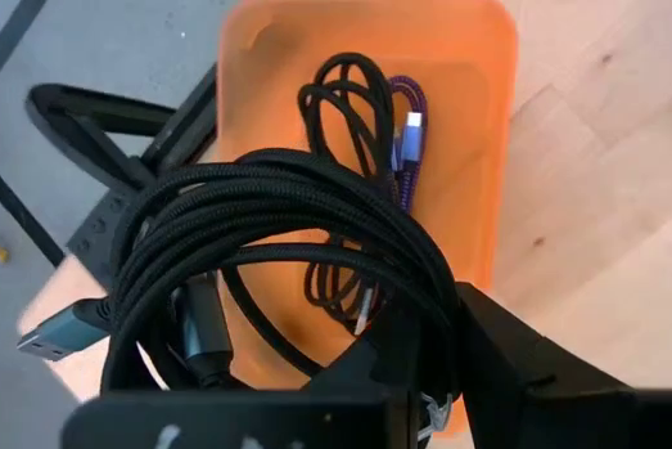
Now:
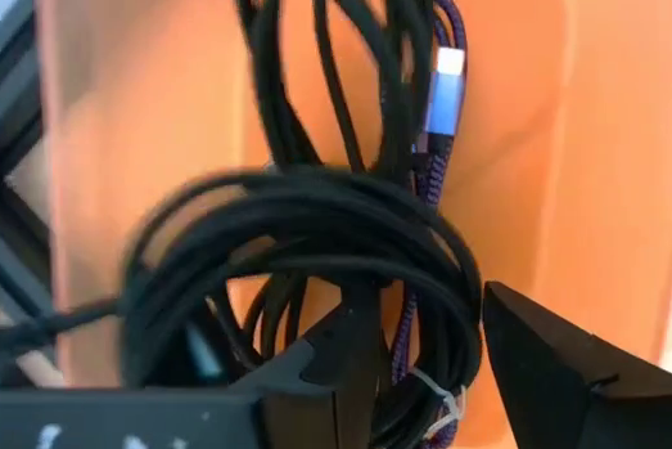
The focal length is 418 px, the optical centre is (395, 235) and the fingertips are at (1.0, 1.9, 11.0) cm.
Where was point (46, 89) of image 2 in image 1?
[218, 126]
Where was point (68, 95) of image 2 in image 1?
[223, 127]
